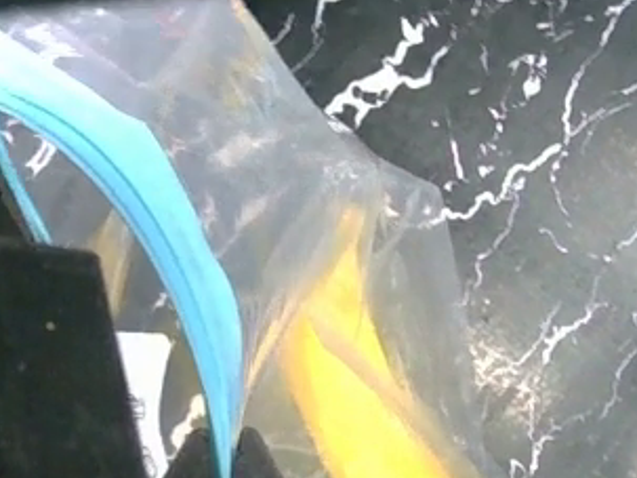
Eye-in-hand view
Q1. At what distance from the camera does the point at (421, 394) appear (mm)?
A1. 357

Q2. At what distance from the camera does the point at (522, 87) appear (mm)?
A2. 404

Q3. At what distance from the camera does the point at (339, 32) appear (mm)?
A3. 417

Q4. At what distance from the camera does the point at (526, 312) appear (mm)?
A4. 379

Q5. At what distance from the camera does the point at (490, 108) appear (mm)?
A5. 403

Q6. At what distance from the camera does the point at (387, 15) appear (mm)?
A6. 417

